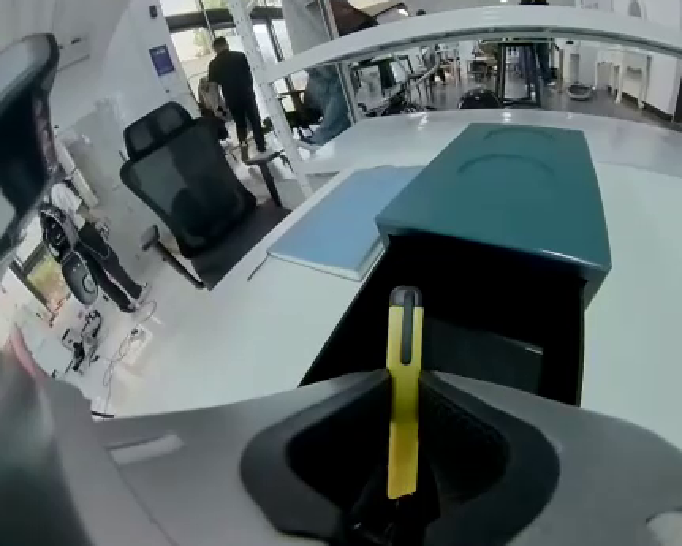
How do the surface at 386,146 and the surface at 540,236 compare, which is closer to the camera? -> The surface at 540,236, I think.
Depth check: which is nearer the camera, the surface at 217,326 or the surface at 505,374? -> the surface at 505,374
Which one is less deep in the scene, the surface at 206,298 or the surface at 513,217? -> Should be the surface at 513,217.
Depth reading at the surface at 318,171? -> The surface at 318,171 sits about 88.8 centimetres away.
Next, the distance between the surface at 217,326 and the surface at 513,217. -> roughly 29.3 centimetres
